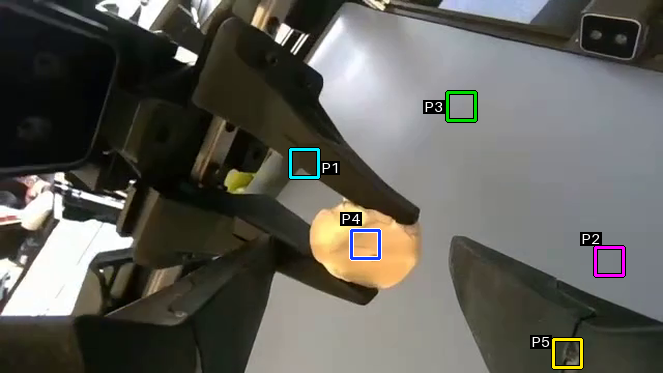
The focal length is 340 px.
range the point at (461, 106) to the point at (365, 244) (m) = 0.322
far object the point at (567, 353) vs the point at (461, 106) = point at (461, 106)
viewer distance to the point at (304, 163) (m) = 0.097
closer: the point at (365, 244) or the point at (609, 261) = point at (365, 244)
